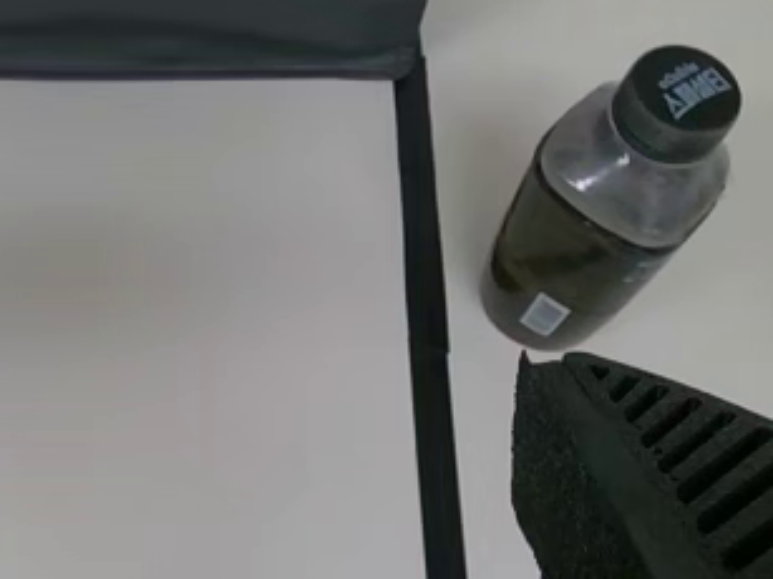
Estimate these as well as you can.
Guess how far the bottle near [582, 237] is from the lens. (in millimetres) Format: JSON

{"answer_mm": 379}

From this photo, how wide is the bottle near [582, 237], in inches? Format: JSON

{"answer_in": 2.6}

